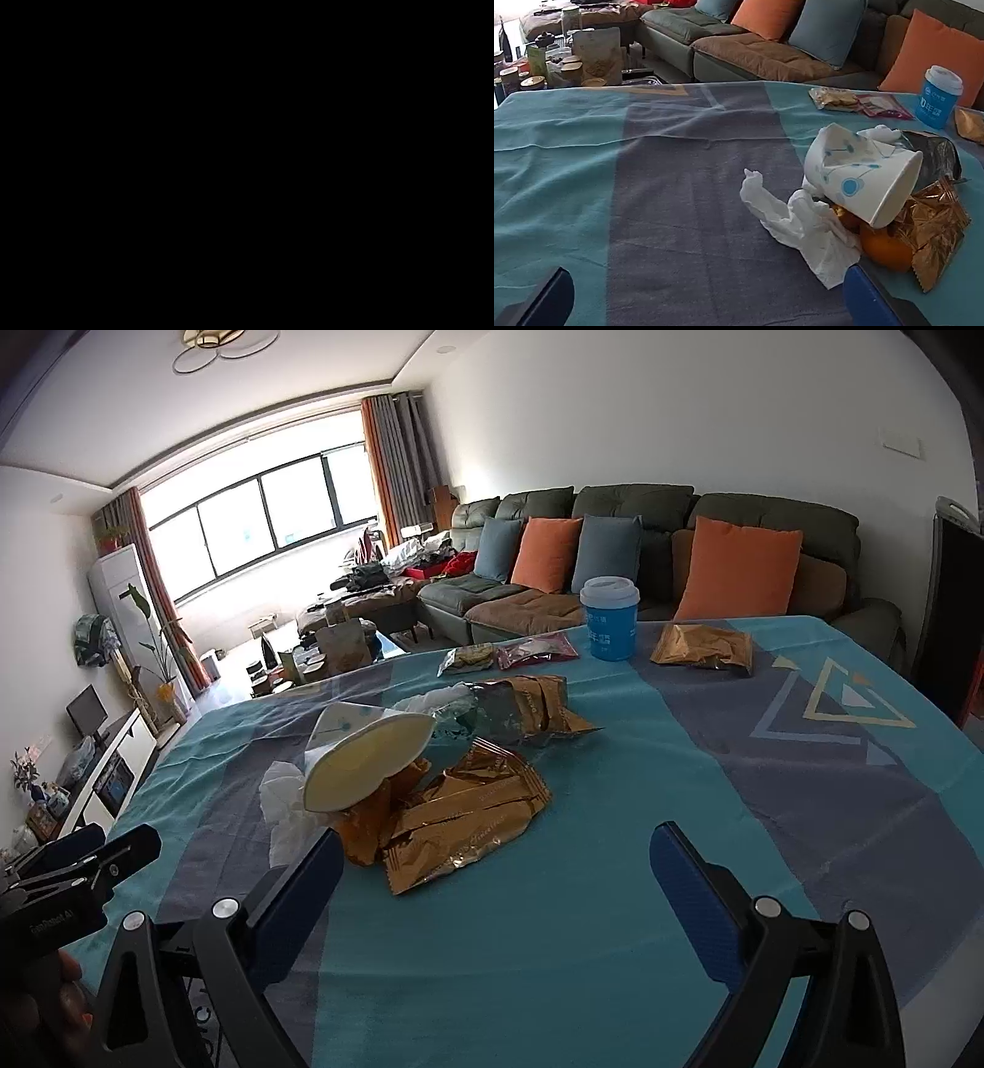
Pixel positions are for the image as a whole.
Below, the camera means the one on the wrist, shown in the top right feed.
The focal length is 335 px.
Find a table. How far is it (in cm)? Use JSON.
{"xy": [554, 175], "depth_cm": 27.0}
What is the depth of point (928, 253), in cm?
20.5
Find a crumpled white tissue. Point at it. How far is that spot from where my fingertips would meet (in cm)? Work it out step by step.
Where the fingertips would meet: pixel (708, 259), depth ~ 13.1 cm
Crumpled white tissue: pixel (807, 224), depth ~ 20.6 cm
Ahead = object depth - fingertip depth = 20.6 - 13.1 = 7.5 cm
Right of the fingertips ~ 6.3 cm
Down from the fingertips ~ -0.2 cm
Straight-line distance = sqrt(ahead**2 + right**2 + down**2) = sqrt(7.5**2 + 6.3**2 + (-0.2)**2) = 9.8 cm
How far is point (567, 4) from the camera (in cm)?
250.3
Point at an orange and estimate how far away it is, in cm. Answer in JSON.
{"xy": [885, 248], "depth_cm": 20.2}
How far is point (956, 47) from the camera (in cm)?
99.3
